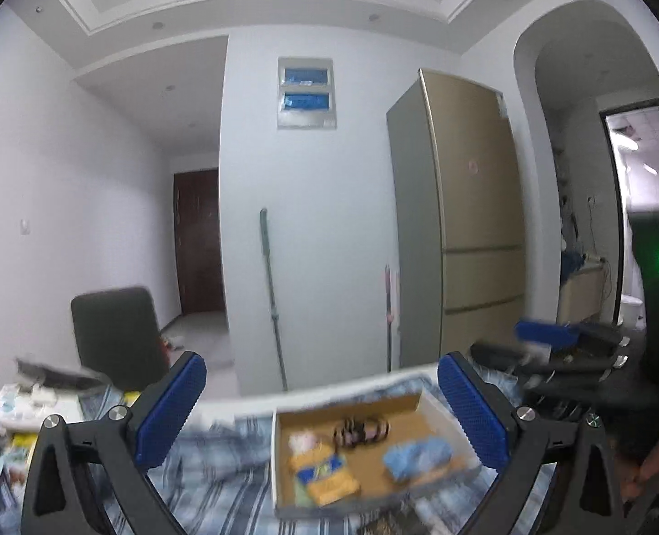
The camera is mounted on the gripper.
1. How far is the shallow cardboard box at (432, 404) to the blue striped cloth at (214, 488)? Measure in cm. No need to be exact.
33 cm
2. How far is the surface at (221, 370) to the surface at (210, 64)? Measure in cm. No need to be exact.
252 cm
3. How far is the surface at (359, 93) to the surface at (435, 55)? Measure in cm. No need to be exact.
80 cm
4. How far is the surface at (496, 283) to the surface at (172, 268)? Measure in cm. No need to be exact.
392 cm
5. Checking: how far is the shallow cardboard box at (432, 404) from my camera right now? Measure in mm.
369 mm
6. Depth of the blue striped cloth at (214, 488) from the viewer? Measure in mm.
237 mm
